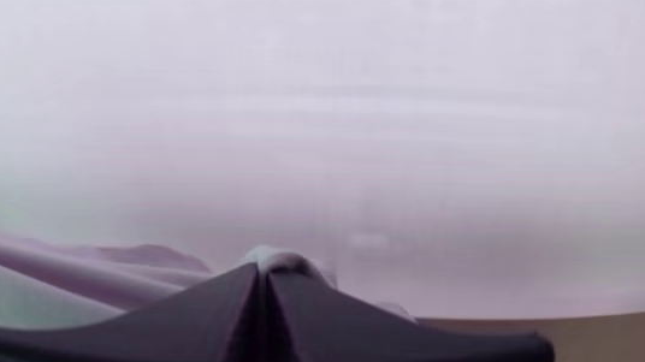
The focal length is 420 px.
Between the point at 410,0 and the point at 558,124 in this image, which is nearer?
the point at 410,0

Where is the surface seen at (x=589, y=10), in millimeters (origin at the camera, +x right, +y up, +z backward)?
(211, 126, -250)

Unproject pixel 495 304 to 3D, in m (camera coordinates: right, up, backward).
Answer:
(0.216, -0.152, -0.464)

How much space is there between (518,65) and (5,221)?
0.682m

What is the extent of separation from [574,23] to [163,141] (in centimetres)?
37.4

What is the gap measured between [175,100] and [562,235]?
416mm

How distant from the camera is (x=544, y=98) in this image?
0.993ft

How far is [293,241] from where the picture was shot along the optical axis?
435mm

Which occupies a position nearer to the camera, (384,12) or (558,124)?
(384,12)

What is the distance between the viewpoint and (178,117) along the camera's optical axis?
0.350 meters

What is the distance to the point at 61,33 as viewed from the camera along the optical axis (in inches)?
11.82

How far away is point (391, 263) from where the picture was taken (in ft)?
1.444

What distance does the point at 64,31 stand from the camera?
0.981ft

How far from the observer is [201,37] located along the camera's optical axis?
301mm

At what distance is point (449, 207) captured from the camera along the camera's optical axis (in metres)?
0.386

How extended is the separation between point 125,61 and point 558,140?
0.387 m

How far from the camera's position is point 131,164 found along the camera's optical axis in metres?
0.391

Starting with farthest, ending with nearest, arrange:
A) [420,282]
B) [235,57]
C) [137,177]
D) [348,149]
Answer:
[420,282] > [137,177] > [348,149] > [235,57]

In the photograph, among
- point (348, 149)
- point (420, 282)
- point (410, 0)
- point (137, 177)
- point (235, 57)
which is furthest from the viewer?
point (420, 282)

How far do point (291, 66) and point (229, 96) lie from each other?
0.062m

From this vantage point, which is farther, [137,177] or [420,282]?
[420,282]

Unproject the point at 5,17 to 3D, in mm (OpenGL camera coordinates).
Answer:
(-298, 158, -287)

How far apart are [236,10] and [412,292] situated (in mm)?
358
